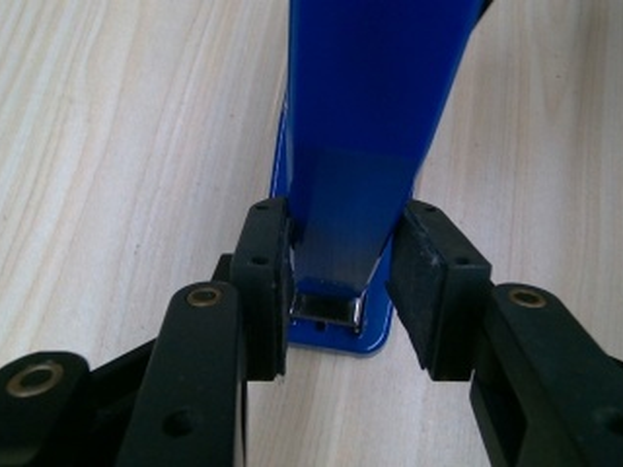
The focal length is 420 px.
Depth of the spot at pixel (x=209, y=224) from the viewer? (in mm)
Approx. 166 mm.
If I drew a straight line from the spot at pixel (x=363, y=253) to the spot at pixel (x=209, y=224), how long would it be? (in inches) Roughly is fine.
Approx. 3 in.
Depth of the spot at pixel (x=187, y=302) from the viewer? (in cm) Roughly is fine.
Approx. 7 cm.
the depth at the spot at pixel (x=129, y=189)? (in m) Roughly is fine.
Approx. 0.17 m.
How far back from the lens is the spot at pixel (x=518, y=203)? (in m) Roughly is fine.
Approx. 0.17 m.
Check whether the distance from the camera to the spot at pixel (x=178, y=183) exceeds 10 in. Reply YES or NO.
NO.
